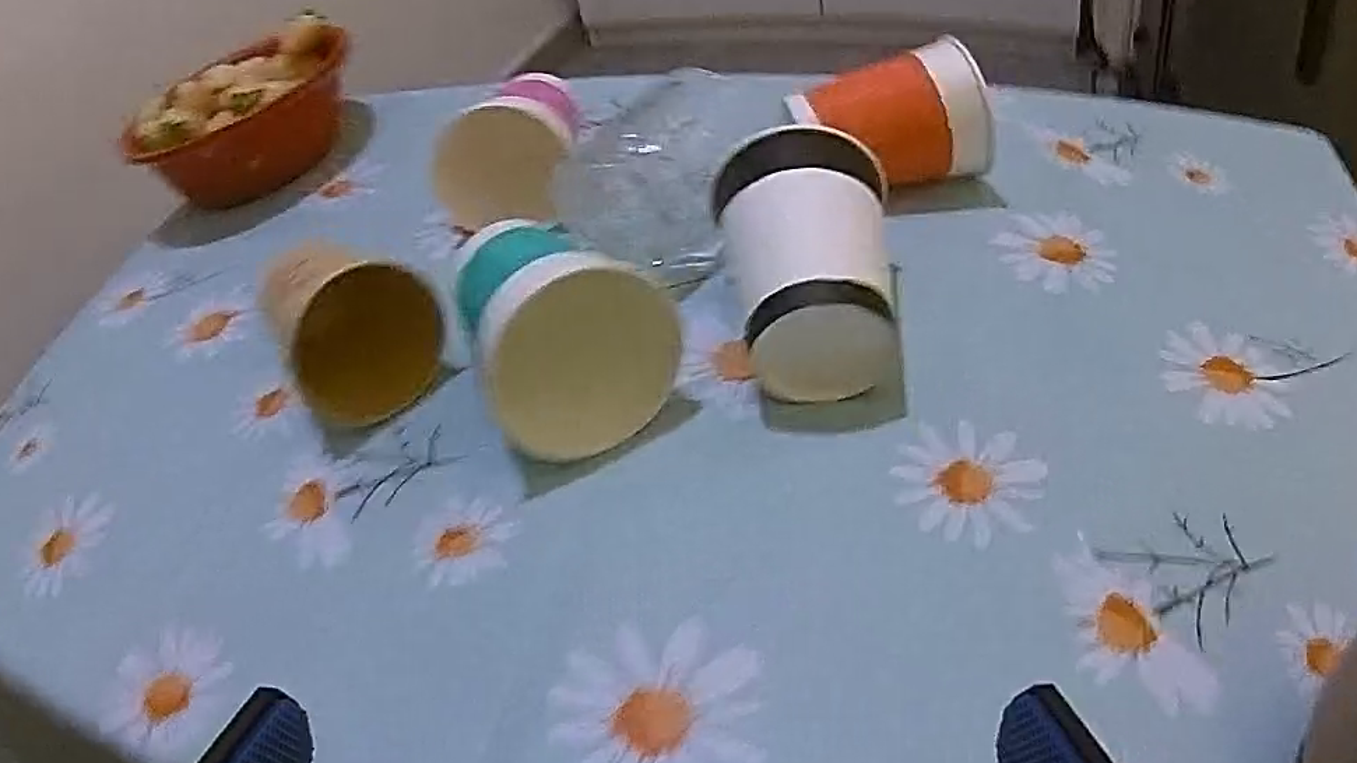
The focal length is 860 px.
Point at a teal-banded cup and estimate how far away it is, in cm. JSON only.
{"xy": [576, 345], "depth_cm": 29.4}
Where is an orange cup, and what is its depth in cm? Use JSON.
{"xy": [918, 112], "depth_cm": 36.1}
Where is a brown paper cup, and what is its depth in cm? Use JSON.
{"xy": [359, 326], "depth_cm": 35.1}
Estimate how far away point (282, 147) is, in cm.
51.3
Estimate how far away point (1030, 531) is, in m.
0.27
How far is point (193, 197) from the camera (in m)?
0.53
